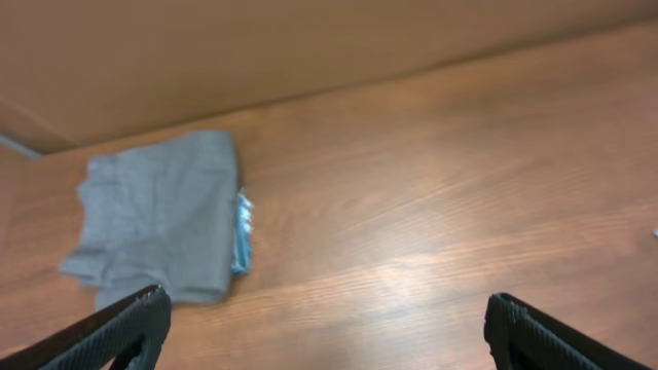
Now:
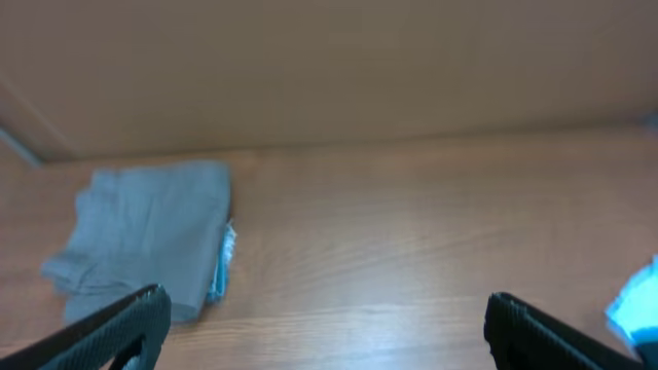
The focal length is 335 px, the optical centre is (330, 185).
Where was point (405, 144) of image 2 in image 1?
[419, 76]
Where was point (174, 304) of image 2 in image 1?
[200, 288]
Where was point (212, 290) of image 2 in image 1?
[235, 266]
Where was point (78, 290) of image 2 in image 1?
[103, 284]
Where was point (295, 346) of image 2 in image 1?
[330, 309]
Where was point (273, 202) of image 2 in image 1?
[284, 163]
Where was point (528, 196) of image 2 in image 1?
[564, 116]
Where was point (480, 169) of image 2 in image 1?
[506, 92]
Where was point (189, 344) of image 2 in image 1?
[224, 320]
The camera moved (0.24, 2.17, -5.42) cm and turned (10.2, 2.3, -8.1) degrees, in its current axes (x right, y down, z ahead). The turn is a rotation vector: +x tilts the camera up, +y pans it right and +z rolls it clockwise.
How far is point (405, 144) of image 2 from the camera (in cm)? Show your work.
Same point in image 1: (419, 76)
Lens distortion: small
Without the rotation = (419, 76) rotated by (-10.2, -2.3, 8.1) degrees = (411, 151)
Shift in y = 151 − 144 = 7 px, too small to triangulate
Estimated depth ≈ 79.2 cm
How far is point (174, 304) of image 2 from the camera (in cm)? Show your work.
Same point in image 1: (200, 288)
Lens distortion: small
Without the rotation = (200, 288) rotated by (-10.2, -2.3, 8.1) degrees = (155, 337)
Shift in y = 337 − 304 = 33 px
Pixels from centre = 337 − 185 = 152 px
Depth = (focal length × move down − pixels from centre × move ahead) ÷ shift = (335 × 2.17 − 152 × (-5.42)) ÷ 33 = (726.95 − (-823.84)) ÷ 33 = 1550.79 ÷ 33 = 47.0 cm
